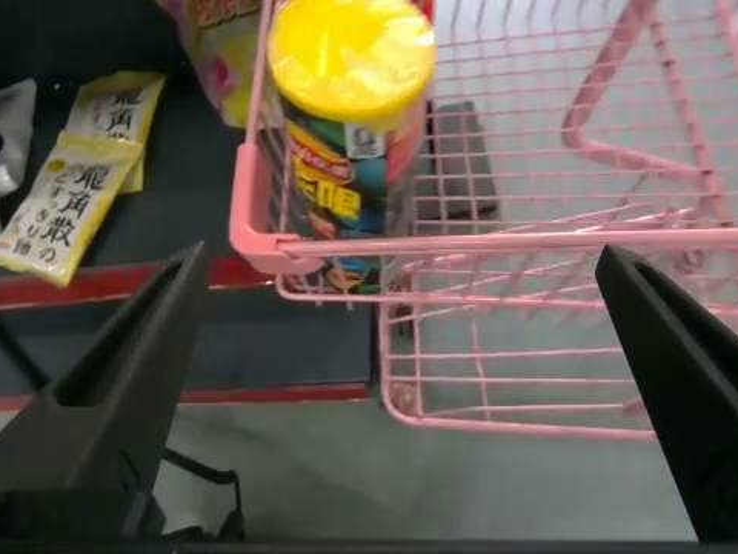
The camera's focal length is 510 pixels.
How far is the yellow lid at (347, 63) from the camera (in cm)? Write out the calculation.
Physical span ≈ 6.4 cm
Opposite edges: (269, 63), (434, 63)
Span in the image = 434 − 269 = 165 px
Depth = focal length × physical span ÷ span in the image = 510 × 6.4 ÷ 165 = 19.8 cm
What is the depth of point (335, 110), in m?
0.189
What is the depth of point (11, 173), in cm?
62.6
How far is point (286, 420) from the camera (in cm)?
98.3
